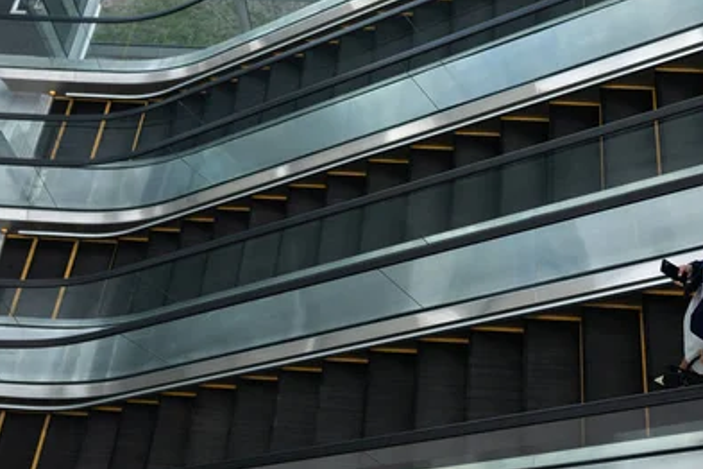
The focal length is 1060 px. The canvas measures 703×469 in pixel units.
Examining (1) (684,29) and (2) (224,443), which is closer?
(1) (684,29)

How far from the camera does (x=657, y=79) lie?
691 centimetres

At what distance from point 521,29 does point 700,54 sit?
1.32 meters

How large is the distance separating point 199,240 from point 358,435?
11.0ft

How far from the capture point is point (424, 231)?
6.48 metres

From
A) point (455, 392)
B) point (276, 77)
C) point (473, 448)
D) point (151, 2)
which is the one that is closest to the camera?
point (473, 448)

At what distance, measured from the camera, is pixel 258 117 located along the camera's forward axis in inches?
352

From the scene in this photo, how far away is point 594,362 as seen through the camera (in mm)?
5752

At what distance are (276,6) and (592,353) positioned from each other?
24.8 feet

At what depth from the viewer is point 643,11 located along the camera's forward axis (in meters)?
6.70

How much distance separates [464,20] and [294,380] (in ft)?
9.84

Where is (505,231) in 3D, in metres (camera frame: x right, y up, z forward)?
(0.80, 0.01, 5.50)

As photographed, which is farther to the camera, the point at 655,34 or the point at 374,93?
the point at 374,93

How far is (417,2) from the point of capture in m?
8.04

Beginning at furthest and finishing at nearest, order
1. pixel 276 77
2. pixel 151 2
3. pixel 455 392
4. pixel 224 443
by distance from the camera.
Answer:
pixel 151 2
pixel 276 77
pixel 224 443
pixel 455 392

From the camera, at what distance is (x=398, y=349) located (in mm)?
7048

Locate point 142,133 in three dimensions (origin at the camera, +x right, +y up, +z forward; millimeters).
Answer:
(-1826, 883, 9395)

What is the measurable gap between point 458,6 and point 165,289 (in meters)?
3.28

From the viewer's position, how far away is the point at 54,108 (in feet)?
35.2

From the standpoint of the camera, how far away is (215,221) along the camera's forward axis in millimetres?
9520

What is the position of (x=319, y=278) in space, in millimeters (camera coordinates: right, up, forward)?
(-189, -259, 6295)

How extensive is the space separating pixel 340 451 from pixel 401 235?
140 cm

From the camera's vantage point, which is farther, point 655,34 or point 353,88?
point 353,88
